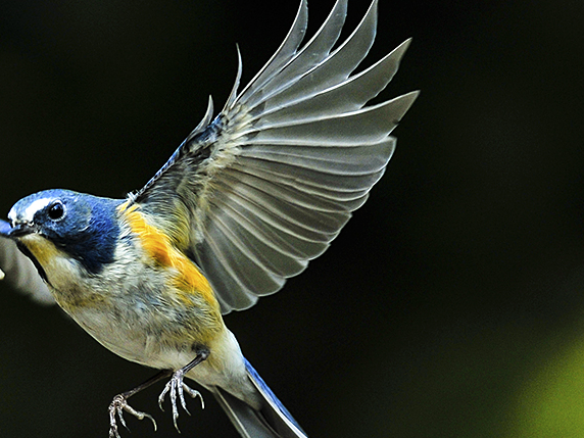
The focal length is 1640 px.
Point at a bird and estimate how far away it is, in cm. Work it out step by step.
Pixel: (206, 228)
Opposite edges: (88, 330), (406, 44)
Size in the image = √((406 - 88)² + (330 - 44)²) = 428 px
True size ≈ 10.4 cm
Distance from the camera = focal length × true size / size in the image = 1640 × 10.4 / 428 = 39.9 cm
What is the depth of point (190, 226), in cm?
41.6
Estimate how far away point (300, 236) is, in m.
0.41
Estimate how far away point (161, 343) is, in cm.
39.8
